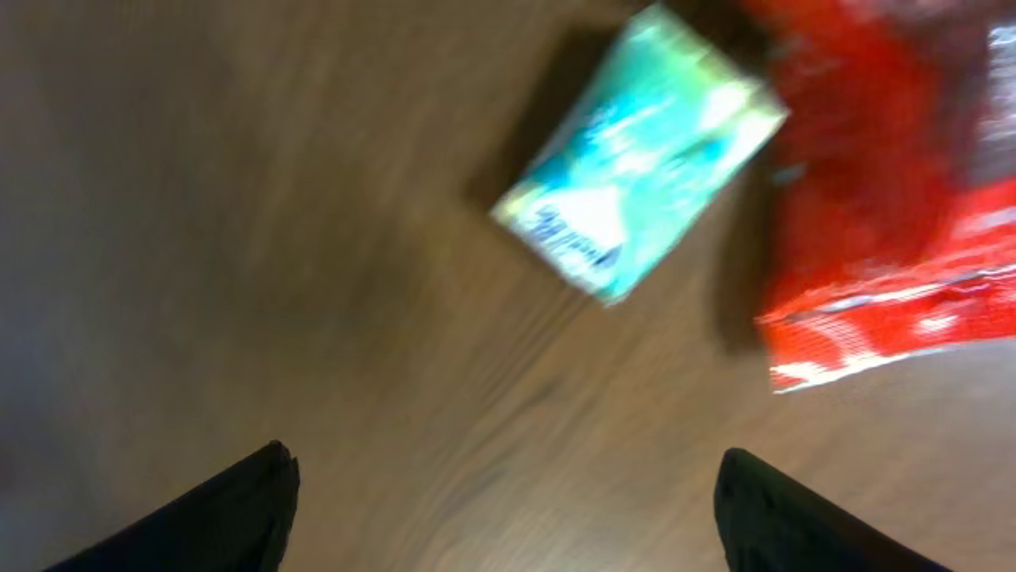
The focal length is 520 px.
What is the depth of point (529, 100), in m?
0.182
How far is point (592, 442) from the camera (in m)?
0.214
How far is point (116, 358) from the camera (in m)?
0.250
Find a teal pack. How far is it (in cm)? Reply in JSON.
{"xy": [672, 119], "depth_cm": 15.1}
